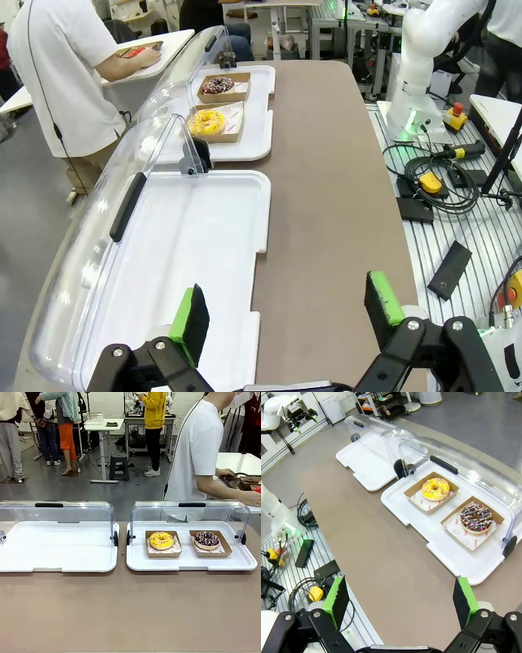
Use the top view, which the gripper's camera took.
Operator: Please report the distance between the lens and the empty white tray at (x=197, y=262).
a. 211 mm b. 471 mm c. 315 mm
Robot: b
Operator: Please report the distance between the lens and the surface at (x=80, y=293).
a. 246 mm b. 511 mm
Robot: a
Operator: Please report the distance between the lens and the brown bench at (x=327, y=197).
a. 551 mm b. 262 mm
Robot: a
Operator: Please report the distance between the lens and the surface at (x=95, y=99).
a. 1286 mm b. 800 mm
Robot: b
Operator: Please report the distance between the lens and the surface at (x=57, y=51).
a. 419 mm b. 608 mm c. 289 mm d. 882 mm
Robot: b
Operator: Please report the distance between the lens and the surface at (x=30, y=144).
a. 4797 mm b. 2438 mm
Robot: b
